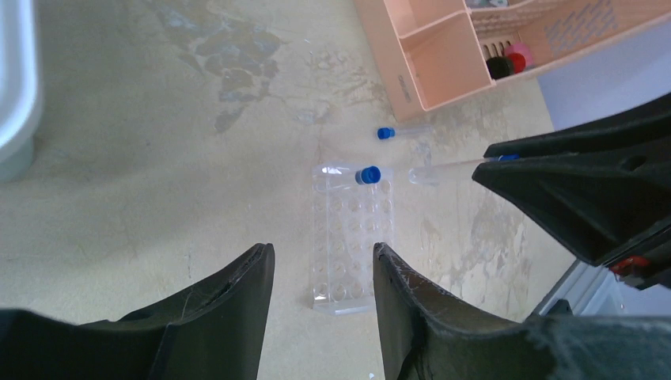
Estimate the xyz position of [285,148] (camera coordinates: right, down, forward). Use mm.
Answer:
(-51, -42, 316)

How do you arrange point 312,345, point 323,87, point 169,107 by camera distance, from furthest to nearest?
1. point 323,87
2. point 312,345
3. point 169,107

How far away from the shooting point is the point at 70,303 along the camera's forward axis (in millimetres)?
217

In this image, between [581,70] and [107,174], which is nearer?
[107,174]

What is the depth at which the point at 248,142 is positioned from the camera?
0.298 m

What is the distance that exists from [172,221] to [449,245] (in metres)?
0.310

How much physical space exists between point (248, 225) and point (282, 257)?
0.136 feet

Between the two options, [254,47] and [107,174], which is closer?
[107,174]

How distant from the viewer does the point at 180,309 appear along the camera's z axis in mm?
76

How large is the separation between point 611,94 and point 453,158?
0.325 metres

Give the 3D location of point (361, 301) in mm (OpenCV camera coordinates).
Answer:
(20, 107, 337)

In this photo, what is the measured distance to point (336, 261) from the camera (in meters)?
0.329

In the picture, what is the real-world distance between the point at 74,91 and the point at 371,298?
0.301 m

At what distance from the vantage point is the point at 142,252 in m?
0.243

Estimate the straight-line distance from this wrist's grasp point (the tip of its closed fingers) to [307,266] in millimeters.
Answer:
170

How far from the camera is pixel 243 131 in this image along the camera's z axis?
297 millimetres

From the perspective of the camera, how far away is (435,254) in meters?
0.403

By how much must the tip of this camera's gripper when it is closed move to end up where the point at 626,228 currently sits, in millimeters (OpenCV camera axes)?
(146, -8, 14)

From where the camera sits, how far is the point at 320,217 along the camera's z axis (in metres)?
0.326

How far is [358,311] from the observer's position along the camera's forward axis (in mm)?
334

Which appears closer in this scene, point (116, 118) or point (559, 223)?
point (559, 223)

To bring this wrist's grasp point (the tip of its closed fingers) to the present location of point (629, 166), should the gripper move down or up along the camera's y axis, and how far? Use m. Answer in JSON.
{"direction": "up", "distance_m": 0.036}

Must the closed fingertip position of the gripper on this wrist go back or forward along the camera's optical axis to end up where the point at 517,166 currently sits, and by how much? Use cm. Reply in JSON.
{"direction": "forward", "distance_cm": 3.7}

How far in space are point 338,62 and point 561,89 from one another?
45.9cm

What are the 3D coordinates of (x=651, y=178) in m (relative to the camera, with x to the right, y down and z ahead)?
(0.127, -0.006, 0.138)

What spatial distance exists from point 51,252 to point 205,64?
0.178m

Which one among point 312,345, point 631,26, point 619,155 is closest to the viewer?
point 619,155
